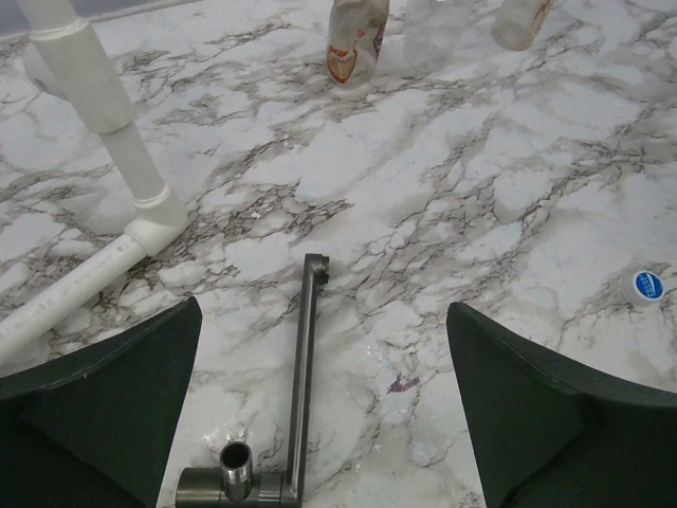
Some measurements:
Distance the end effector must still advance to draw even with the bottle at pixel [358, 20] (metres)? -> Looks like 0.349 m.
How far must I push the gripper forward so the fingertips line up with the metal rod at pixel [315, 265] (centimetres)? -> The metal rod at pixel [315, 265]: 13.6 cm.
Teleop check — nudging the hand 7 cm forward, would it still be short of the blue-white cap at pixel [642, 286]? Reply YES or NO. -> YES.
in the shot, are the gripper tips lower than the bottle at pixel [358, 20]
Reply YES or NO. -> YES.
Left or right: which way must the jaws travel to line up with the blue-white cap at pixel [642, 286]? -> Easy: right.
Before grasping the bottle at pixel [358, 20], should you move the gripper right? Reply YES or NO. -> YES.
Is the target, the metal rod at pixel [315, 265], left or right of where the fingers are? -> That's left.
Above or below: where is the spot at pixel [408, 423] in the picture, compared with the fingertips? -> In the picture, the spot at pixel [408, 423] is below the fingertips.
